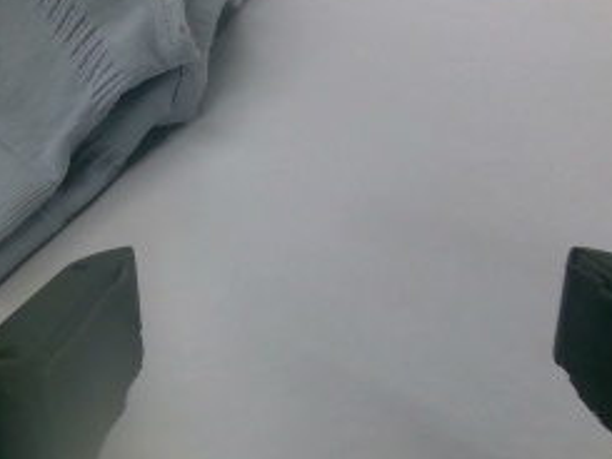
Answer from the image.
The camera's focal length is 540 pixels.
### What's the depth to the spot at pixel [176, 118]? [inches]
10 in

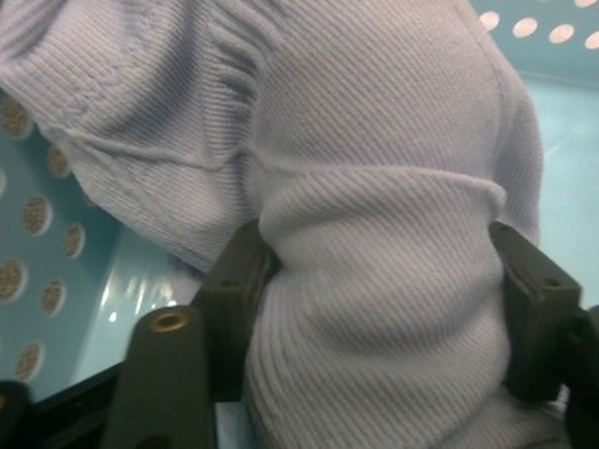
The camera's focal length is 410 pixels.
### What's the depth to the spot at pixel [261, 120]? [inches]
3 in

